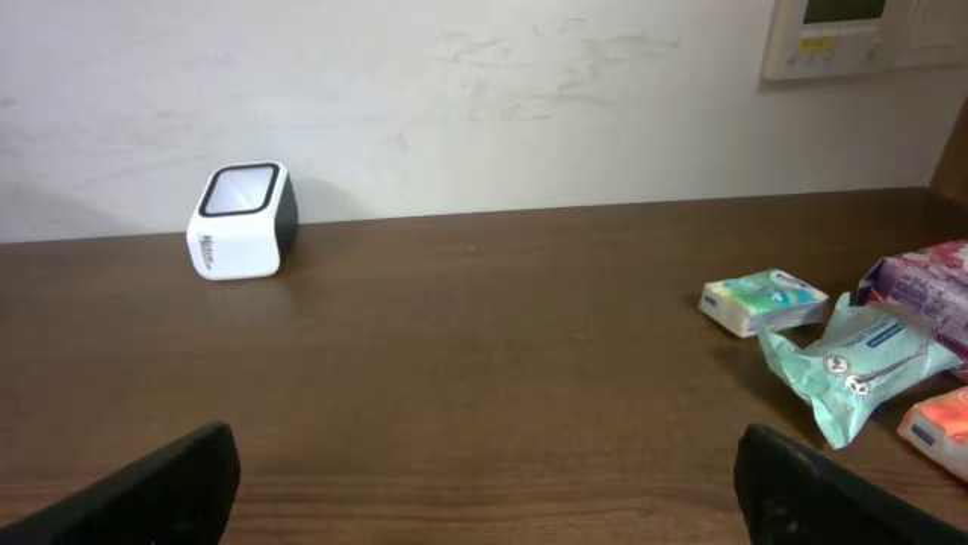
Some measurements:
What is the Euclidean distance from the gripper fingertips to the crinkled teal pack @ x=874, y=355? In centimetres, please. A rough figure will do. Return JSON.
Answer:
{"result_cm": 31}
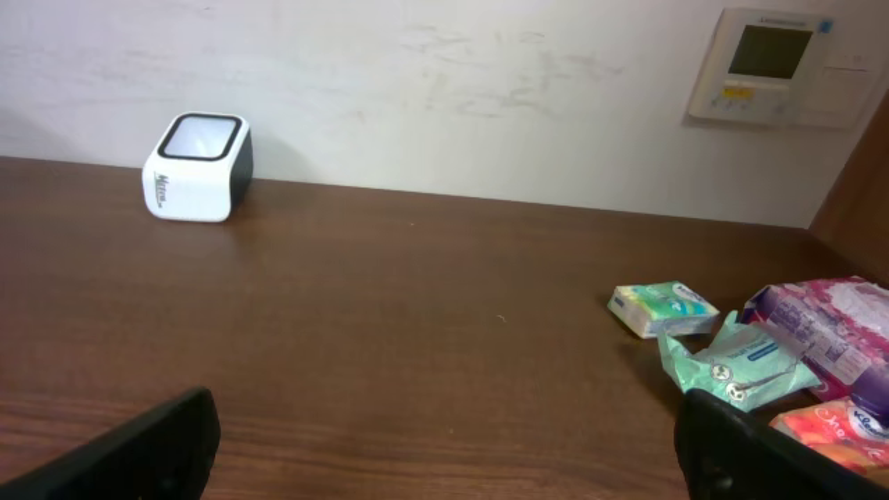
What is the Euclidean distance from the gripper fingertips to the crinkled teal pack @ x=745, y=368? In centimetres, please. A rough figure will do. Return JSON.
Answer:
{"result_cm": 31}
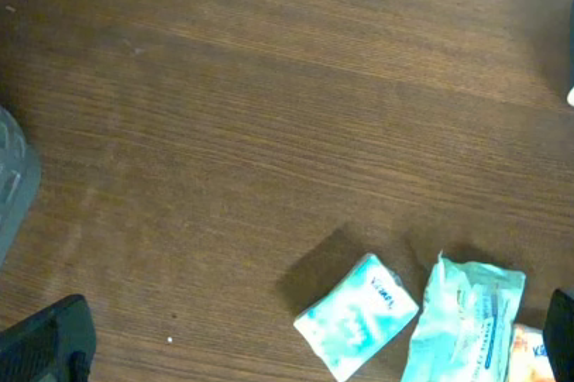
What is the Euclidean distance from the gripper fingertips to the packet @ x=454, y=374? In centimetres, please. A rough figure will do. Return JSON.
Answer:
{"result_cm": 25}
